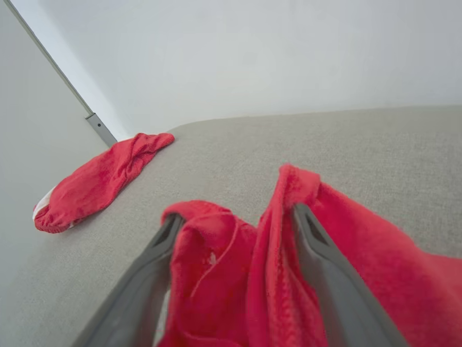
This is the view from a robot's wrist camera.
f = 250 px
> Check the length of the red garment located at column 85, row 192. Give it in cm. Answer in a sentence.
Tip to tip, the red garment located at column 85, row 192 measures about 24.9 centimeters.
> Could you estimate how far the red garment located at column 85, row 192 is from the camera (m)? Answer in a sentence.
The z-distance from the camera to the red garment located at column 85, row 192 is 0.373 meters.
